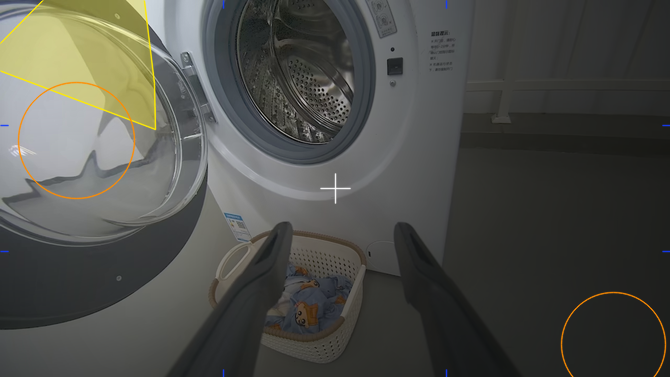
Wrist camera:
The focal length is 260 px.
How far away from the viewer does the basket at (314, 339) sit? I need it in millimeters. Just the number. 360
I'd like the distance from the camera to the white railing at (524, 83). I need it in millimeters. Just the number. 933
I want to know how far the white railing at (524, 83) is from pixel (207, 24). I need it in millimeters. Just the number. 1064
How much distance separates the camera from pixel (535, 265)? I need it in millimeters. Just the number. 560
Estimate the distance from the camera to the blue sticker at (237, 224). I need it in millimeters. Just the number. 713
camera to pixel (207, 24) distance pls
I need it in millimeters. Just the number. 417
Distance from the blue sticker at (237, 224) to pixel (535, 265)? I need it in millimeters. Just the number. 737
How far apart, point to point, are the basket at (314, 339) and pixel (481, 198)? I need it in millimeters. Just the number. 658
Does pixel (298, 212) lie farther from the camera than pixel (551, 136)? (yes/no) No.
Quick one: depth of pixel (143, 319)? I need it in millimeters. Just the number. 592
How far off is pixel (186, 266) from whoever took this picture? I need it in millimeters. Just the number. 722
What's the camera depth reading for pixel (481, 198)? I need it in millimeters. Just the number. 776
